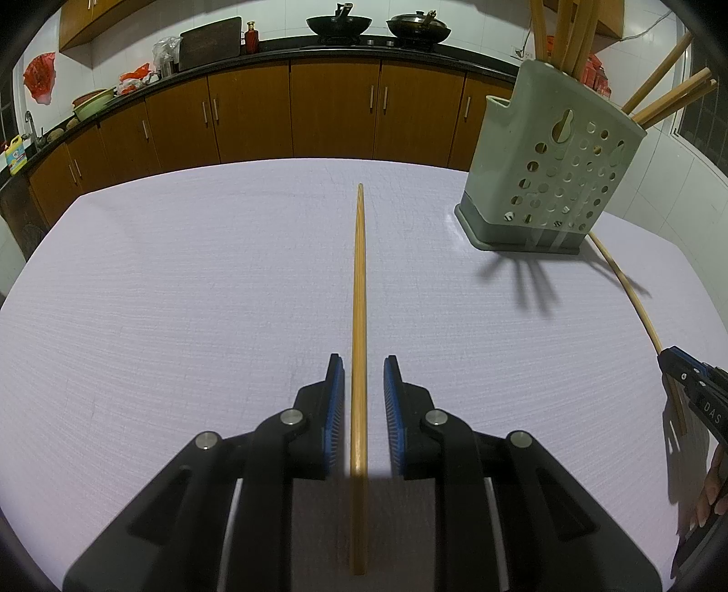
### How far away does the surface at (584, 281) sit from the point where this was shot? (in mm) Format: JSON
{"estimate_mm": 194}

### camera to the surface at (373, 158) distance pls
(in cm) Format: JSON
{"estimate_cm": 125.5}

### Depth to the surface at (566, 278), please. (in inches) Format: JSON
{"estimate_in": 7.6}

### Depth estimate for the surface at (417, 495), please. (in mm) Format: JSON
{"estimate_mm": 98}

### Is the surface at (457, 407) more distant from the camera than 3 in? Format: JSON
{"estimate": true}

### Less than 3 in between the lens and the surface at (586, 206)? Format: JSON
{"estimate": false}

